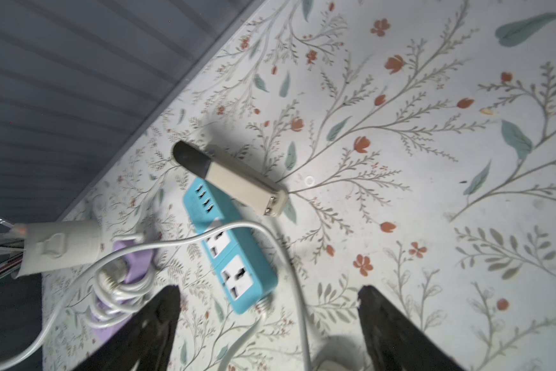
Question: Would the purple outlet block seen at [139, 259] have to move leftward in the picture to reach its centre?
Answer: no

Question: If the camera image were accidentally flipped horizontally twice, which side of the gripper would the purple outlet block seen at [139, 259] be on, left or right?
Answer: left

